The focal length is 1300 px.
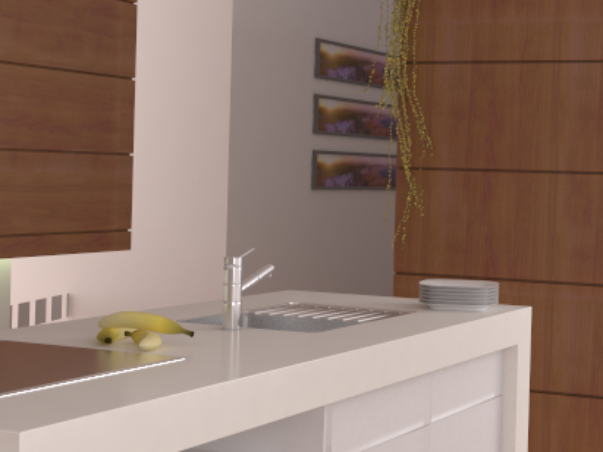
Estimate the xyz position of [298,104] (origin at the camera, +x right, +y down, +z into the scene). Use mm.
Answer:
(-14, -741, 7997)

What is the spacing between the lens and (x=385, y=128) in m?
9.04

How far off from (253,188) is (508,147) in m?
3.05

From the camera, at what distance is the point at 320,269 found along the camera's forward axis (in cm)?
834

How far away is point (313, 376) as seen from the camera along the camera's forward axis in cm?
265

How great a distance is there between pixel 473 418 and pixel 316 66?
16.0 ft

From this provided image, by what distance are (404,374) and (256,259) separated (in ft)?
15.3

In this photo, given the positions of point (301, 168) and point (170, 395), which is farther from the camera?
point (301, 168)

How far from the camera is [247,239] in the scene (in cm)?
756

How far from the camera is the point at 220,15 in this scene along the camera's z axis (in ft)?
24.1

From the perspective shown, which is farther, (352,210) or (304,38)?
(352,210)

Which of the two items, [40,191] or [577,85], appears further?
[40,191]

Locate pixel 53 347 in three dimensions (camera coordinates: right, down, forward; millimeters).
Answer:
(-502, 247, 2762)

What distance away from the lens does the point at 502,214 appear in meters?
4.74

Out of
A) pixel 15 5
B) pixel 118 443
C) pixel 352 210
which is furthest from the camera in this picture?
pixel 352 210

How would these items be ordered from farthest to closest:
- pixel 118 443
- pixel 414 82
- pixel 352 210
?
1. pixel 352 210
2. pixel 414 82
3. pixel 118 443

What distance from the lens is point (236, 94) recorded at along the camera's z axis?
740cm

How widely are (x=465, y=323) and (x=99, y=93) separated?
2.87 meters

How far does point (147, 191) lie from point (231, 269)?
4576 millimetres

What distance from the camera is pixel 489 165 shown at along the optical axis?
476 centimetres

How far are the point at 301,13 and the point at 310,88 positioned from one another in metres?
0.47

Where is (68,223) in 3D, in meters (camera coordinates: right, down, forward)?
(-0.97, -0.01, 5.64)

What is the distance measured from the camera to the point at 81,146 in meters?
5.69
